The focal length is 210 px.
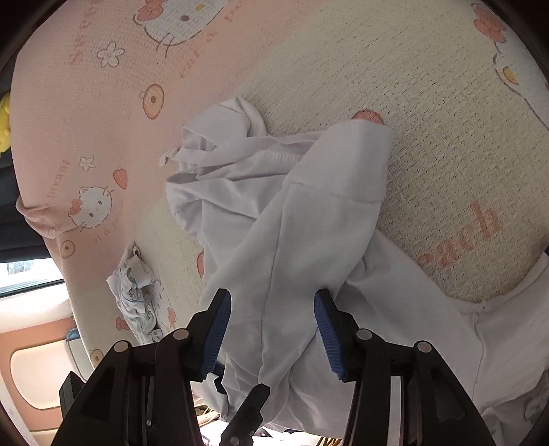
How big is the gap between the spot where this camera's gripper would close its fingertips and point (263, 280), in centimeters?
1.3

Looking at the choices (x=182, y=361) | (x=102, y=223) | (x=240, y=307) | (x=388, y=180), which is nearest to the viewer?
(x=182, y=361)

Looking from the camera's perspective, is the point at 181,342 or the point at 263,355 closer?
the point at 181,342

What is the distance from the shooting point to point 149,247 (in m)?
0.39

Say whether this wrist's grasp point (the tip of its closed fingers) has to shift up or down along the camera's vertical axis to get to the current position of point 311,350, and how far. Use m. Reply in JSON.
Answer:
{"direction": "down", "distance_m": 0.049}

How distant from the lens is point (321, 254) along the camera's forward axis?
115 millimetres

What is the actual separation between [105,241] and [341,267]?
28.21 inches

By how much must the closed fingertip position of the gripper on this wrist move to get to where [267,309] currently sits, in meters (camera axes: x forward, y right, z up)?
(0.010, -0.006, -0.012)

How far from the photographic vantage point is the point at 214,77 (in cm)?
19.8

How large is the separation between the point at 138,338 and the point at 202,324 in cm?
50.3

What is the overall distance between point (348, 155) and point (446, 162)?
6.7 cm

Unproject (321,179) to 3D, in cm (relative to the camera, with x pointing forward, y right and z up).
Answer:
(10.1, 2.4, 2.9)

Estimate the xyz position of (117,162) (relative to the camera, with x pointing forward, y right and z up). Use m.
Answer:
(0.414, -0.406, 0.198)

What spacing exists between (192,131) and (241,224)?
11.1 centimetres

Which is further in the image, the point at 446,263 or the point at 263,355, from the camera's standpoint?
the point at 263,355

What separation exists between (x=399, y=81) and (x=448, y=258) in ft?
0.39

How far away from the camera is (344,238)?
0.11m

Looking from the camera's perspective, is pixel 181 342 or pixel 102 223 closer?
pixel 181 342

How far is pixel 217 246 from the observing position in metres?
0.16

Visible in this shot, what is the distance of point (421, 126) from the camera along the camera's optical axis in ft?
0.30

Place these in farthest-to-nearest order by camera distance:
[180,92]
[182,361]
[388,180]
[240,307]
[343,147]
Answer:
[180,92] > [240,307] > [388,180] > [343,147] > [182,361]

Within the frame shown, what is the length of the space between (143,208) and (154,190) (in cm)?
7.6

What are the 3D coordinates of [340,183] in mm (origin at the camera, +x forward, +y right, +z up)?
(97, 33, 27)

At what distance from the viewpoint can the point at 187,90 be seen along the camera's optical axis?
23.3 cm

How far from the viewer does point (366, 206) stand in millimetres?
99

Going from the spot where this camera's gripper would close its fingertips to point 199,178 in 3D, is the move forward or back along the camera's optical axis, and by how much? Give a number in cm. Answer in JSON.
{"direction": "forward", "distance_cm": 2.4}

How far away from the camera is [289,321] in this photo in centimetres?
13.7
